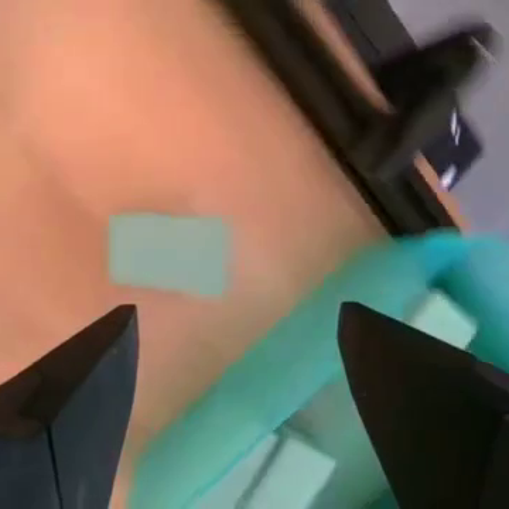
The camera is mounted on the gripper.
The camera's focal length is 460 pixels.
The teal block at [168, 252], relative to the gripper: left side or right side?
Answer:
left
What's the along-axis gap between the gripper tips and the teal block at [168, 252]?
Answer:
about 88 millimetres
